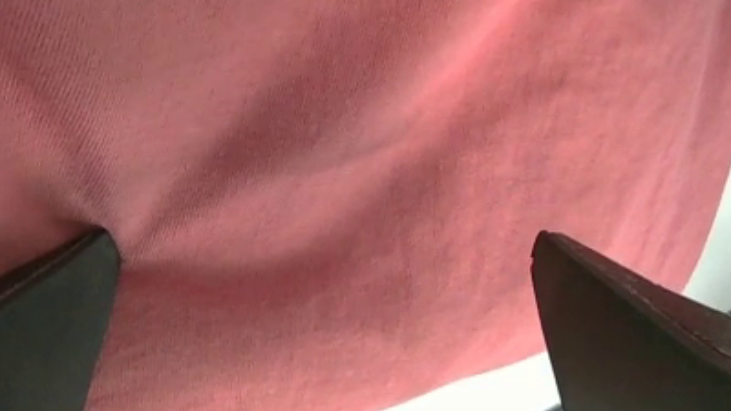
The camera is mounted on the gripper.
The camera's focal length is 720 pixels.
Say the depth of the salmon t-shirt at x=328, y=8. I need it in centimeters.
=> 14.4
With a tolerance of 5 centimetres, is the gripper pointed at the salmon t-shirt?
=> yes
